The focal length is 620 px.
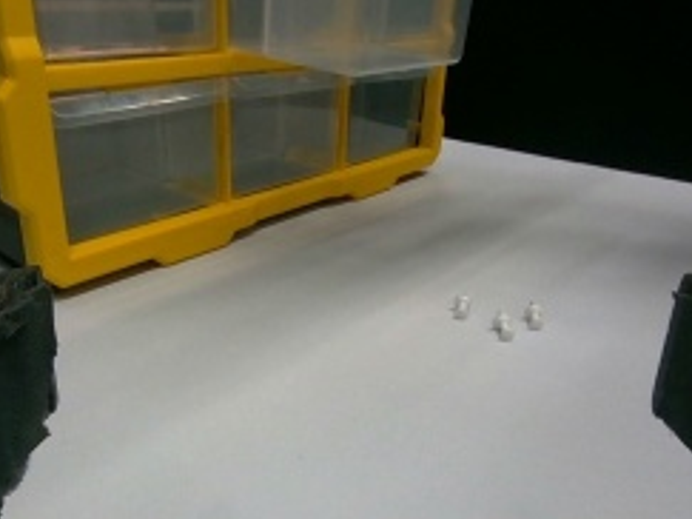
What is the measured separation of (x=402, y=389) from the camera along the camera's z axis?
0.897ft

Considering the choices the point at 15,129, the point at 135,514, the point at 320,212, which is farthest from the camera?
the point at 320,212

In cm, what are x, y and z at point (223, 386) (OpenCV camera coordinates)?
(-5.4, 5.5, 26.5)

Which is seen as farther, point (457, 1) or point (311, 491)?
point (457, 1)

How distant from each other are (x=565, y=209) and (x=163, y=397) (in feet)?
1.239

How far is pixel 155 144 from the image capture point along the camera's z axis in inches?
13.99

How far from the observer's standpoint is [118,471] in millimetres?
213

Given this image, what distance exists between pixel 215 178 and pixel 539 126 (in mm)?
518

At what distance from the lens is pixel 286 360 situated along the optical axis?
286 millimetres

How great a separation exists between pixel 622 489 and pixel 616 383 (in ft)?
0.240

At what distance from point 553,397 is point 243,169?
0.806 ft

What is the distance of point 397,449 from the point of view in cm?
23.8

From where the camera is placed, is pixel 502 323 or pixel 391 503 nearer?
pixel 391 503

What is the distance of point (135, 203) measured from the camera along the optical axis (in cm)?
35.6

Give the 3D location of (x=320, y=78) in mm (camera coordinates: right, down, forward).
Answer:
(-19, -128, 441)

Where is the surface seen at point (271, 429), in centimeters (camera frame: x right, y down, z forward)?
(-3.0, 6.7, 24.2)

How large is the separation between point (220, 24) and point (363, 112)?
0.163 meters

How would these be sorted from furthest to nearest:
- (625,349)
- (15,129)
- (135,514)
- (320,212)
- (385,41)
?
(320,212), (385,41), (625,349), (15,129), (135,514)

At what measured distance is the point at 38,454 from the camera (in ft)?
0.707

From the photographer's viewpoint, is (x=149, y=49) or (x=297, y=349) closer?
(x=297, y=349)

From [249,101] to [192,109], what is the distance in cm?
4.7

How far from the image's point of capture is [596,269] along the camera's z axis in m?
0.409

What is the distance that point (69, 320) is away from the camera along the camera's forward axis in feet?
1.002
